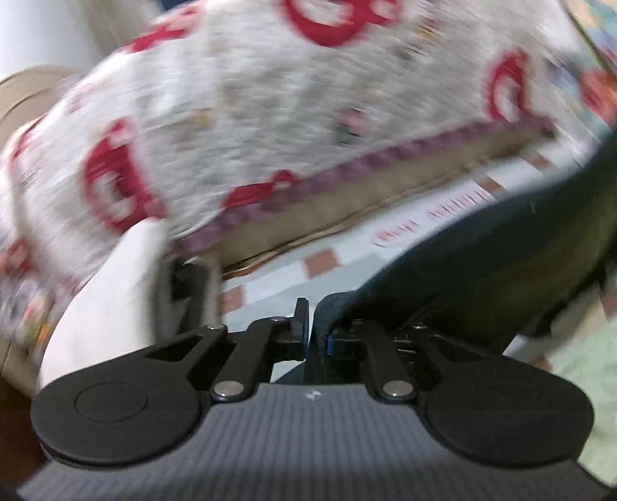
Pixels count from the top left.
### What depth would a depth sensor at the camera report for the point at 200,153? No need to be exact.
50 cm

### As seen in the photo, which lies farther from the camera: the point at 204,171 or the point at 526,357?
the point at 204,171

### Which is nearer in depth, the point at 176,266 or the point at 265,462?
the point at 265,462

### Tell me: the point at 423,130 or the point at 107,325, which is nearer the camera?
the point at 107,325

